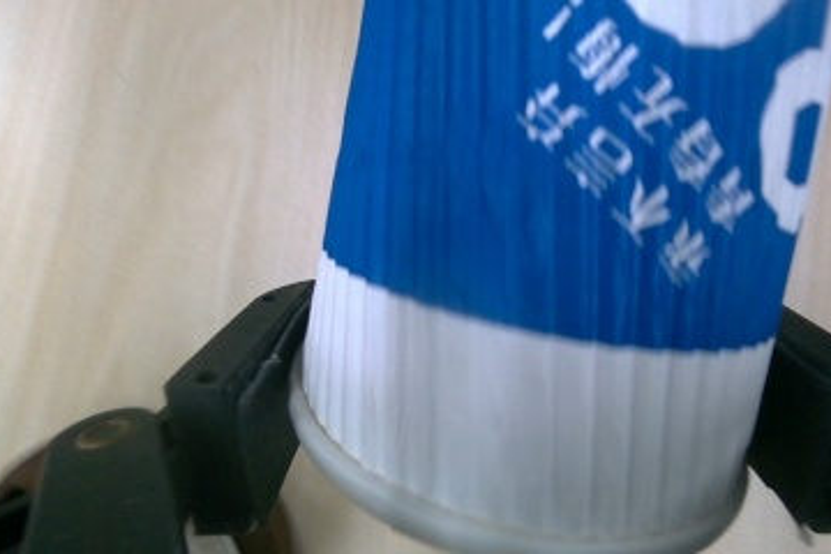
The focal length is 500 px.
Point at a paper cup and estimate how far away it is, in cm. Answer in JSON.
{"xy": [569, 183], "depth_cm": 4.5}
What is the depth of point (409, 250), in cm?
5.2
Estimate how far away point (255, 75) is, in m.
0.18
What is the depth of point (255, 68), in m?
0.18
